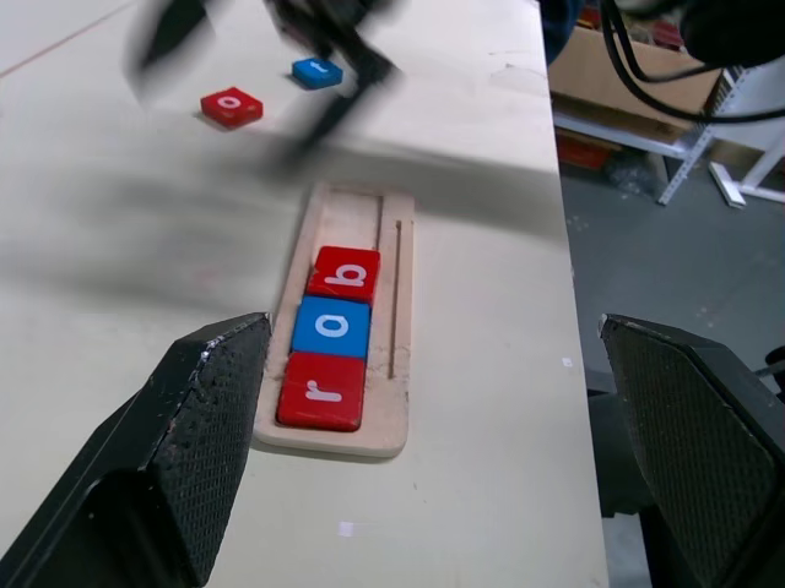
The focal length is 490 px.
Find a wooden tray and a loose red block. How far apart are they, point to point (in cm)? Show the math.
Wooden tray: pixel (369, 221), depth ≈ 27.4 cm
Loose red block: pixel (232, 108), depth ≈ 31.7 cm
Difference across the image ≈ 12.3 cm
Depth difference = 31.7 - 27.4 = 4.3 cm
Total distance = √(difference across the image² + depth difference²) = √(12.3² + 4.3²) = 13.0 cm
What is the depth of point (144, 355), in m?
0.198
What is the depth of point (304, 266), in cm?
24.0
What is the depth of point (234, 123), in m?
0.316
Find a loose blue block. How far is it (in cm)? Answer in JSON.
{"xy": [317, 74], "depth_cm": 37.3}
